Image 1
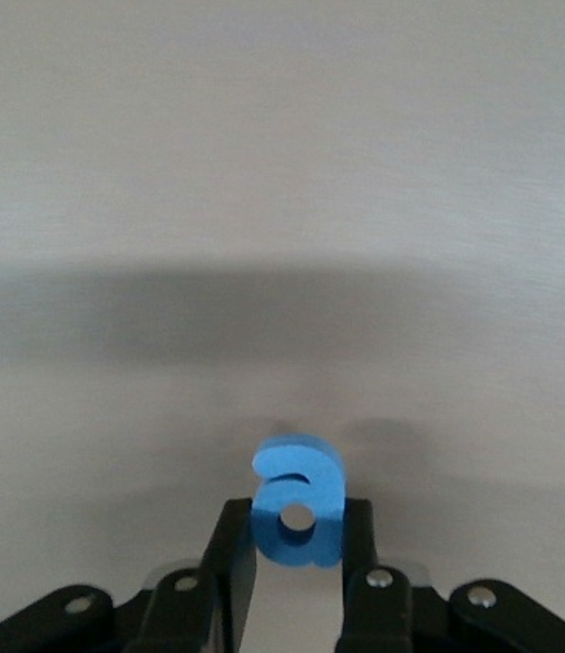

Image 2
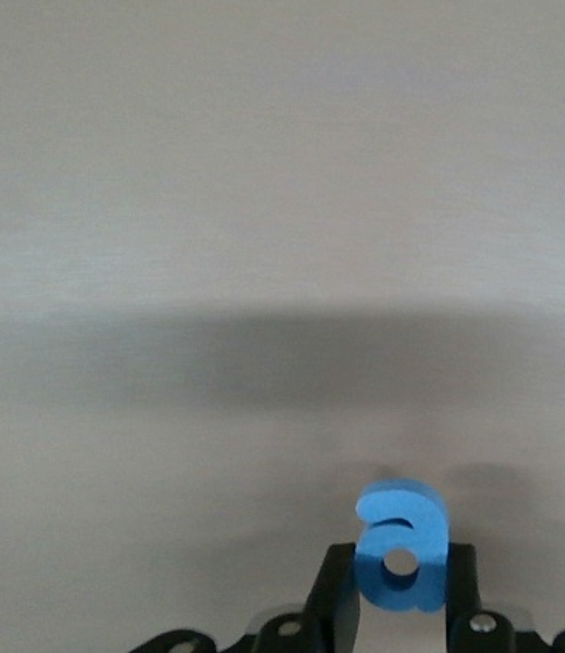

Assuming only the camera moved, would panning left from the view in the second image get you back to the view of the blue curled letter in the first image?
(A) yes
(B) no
B
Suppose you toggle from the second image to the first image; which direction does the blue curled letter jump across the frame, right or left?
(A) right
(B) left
B
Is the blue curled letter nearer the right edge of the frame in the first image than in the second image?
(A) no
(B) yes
A
